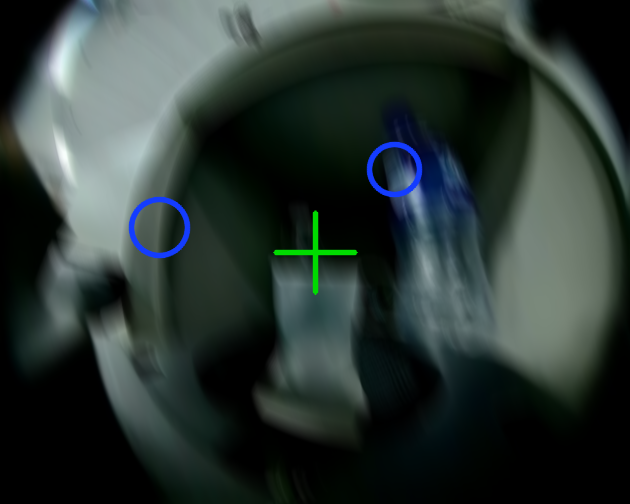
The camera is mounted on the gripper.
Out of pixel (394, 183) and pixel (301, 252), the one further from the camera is pixel (301, 252).
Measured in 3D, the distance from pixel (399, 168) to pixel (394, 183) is 0.01 m.
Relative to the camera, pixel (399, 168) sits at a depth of 0.08 m.
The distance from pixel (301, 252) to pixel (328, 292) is 0.17 m.
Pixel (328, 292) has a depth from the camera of 0.08 m.
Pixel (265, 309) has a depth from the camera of 0.23 m.
